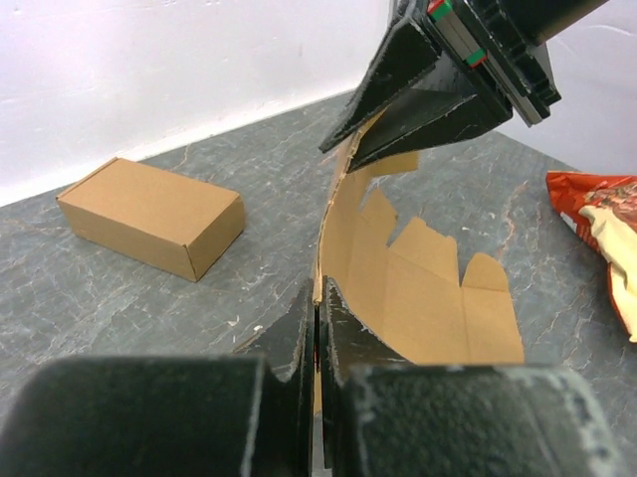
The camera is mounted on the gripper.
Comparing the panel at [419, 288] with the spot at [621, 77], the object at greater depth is the spot at [621, 77].
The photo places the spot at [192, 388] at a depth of three centimetres.
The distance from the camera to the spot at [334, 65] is seventy-two centimetres.
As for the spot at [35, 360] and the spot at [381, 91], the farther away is the spot at [35, 360].
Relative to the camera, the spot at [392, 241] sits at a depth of forty-four centimetres.
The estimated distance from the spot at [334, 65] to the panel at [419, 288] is fifty-one centimetres.
